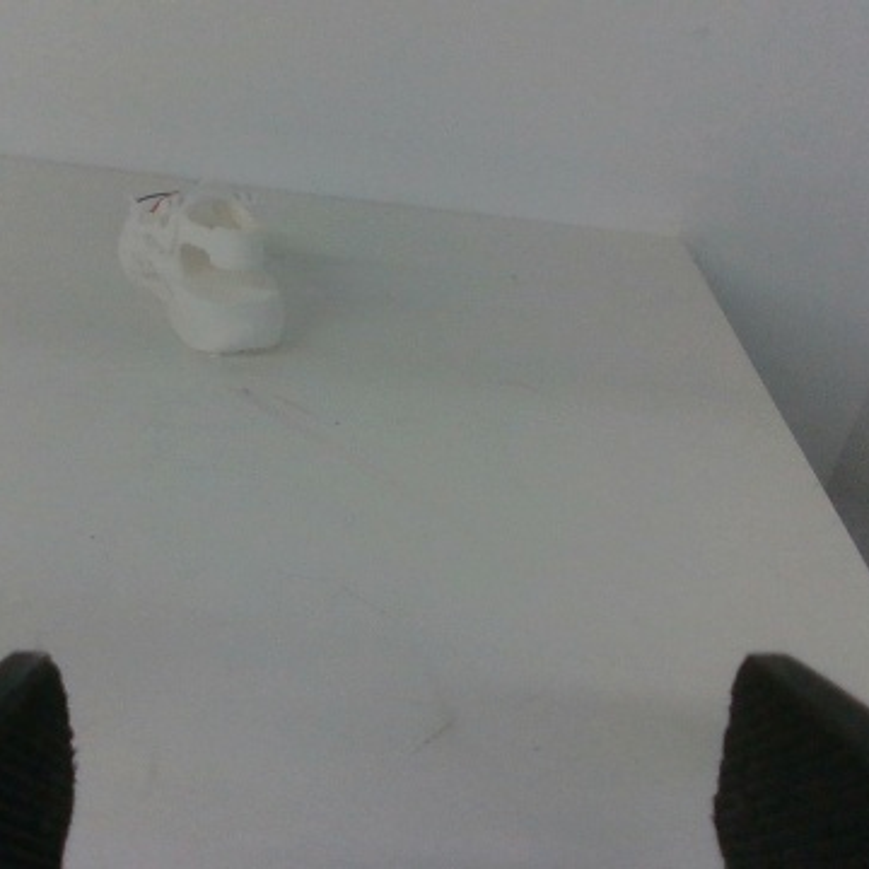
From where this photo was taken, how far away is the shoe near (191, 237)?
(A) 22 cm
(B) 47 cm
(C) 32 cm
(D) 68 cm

B

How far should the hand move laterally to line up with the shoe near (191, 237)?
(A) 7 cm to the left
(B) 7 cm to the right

A

